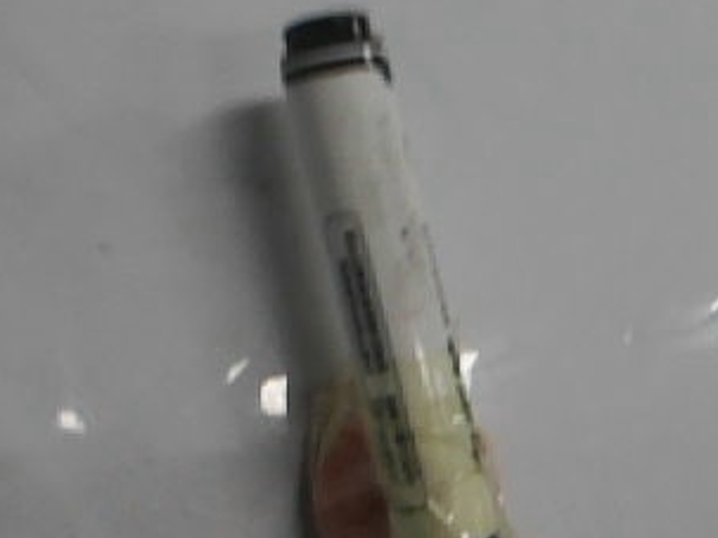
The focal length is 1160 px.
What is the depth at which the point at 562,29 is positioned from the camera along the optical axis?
207 millimetres

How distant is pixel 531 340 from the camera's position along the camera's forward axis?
7.99 inches

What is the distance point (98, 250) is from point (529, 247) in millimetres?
71

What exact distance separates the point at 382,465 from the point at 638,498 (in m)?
0.058

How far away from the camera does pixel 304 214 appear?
192mm

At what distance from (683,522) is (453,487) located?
2.39 inches

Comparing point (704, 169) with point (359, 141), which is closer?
point (359, 141)

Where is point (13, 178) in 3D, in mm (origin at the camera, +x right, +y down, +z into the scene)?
(-49, -13, 180)

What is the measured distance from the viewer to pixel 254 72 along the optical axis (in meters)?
0.190

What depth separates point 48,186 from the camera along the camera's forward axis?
18.1cm

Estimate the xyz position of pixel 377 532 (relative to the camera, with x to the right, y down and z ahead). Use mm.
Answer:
(3, 41, 183)

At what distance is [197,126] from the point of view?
18.7 cm

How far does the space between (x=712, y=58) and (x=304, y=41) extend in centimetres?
8.3

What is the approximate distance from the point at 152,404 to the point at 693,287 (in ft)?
0.325

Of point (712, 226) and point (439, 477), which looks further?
point (712, 226)

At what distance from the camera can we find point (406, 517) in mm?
176

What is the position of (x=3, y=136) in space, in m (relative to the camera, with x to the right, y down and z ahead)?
(-0.051, -0.019, 0.179)

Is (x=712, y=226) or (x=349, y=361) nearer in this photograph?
(x=349, y=361)

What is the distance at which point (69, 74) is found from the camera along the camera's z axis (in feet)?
0.599

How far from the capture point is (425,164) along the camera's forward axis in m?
0.198

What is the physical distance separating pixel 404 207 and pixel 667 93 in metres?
0.066
